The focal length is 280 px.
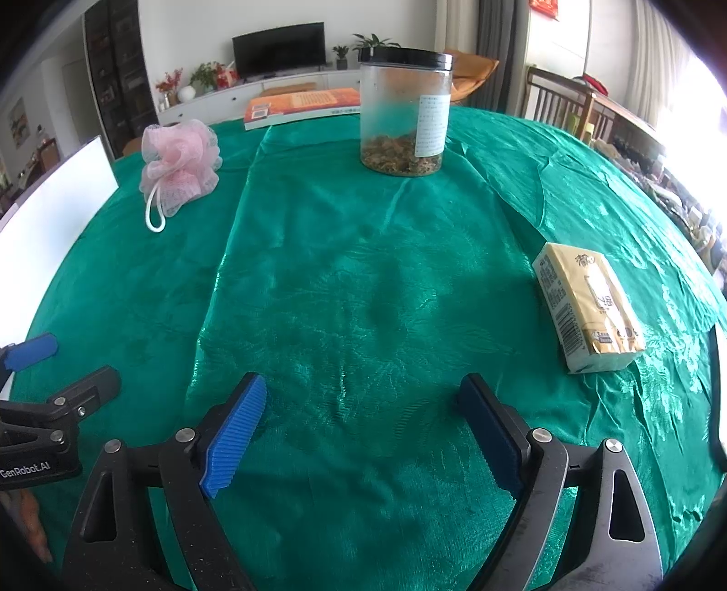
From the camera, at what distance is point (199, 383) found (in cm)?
11.8

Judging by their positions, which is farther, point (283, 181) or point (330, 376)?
point (283, 181)

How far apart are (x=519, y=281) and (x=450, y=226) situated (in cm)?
6.4

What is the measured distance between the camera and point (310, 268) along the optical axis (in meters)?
0.166

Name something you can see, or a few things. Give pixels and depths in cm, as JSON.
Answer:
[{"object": "orange book", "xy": [305, 106], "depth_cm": 37.5}, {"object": "yellow tissue pack", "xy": [588, 310], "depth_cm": 10.8}]

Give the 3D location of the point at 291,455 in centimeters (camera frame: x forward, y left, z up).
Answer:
(9.9, 2.9, -6.5)

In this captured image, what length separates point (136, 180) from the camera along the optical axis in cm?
29.9

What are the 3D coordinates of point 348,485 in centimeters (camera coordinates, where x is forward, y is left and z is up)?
(9.2, 0.6, -7.4)

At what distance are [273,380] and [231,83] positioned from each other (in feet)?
9.949

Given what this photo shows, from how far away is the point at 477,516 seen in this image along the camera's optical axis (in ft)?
0.261

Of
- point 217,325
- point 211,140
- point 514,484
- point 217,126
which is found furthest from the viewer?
point 217,126

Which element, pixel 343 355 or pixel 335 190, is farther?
pixel 335 190

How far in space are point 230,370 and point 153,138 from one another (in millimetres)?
226

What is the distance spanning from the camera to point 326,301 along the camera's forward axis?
5.91 inches

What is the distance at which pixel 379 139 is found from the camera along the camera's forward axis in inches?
8.81

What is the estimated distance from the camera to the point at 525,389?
0.114 meters

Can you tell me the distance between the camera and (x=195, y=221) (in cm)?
20.6

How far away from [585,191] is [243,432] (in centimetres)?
41.2
